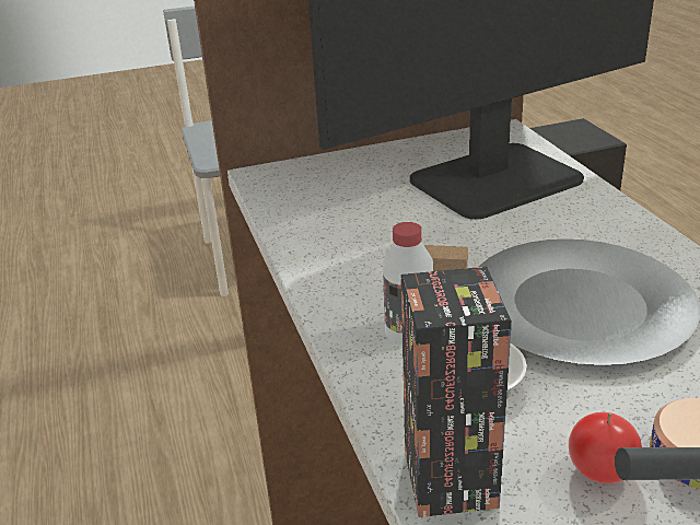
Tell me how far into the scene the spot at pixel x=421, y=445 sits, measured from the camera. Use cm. 61.9
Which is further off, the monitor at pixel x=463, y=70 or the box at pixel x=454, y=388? monitor
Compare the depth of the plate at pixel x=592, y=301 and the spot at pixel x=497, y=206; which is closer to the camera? plate at pixel x=592, y=301
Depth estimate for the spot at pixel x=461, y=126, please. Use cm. 137.3
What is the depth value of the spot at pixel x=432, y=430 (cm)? 61.2
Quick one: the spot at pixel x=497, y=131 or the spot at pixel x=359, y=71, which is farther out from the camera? spot at pixel x=497, y=131
